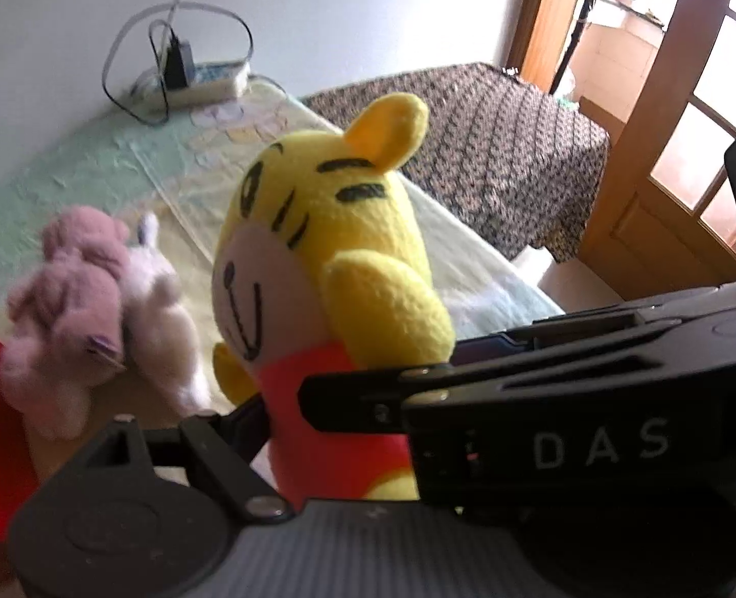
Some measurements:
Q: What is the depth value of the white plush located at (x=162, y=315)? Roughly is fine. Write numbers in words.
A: nineteen centimetres
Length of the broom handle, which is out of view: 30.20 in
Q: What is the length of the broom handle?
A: 30.20 in
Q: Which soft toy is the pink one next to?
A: The white one
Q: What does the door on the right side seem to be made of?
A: It seems to be made of wood with glass panes.
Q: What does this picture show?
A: A black gripper is holding a soft toy with a yellow head and red body, with other soft toys and a power strip on a cloth-covered surface behind it.
